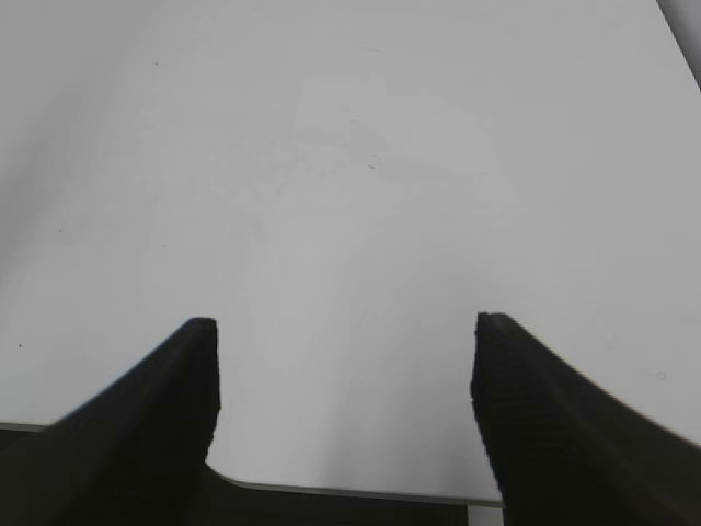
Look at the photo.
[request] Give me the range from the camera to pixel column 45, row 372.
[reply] Relative to the camera, pixel column 45, row 372 sits at a depth of 14.6 in.
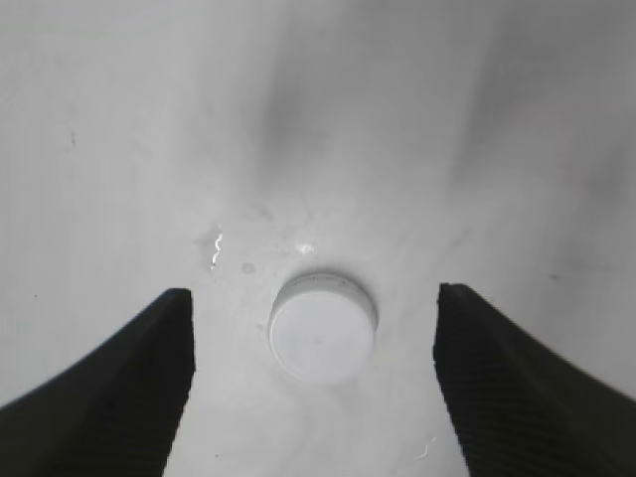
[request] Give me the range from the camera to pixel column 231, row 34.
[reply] Relative to the camera, pixel column 231, row 34 sits at a depth of 5.8 in.
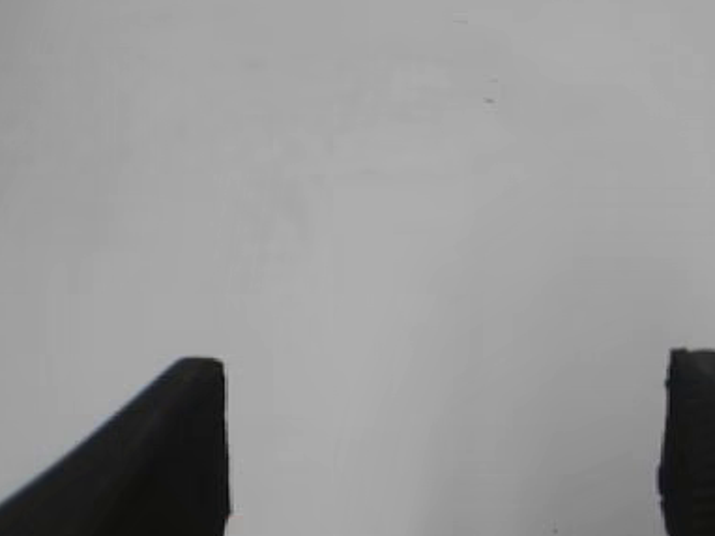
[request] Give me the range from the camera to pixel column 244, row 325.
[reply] Relative to the camera, pixel column 244, row 325 sits at a depth of 16.2 in.
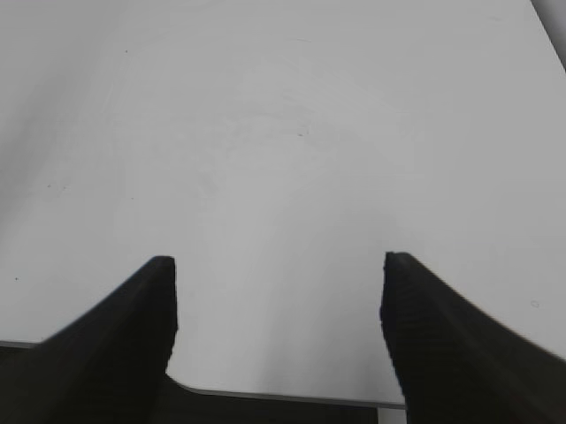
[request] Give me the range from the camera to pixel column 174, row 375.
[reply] Relative to the camera, pixel column 174, row 375 sits at a depth of 13.1 in.
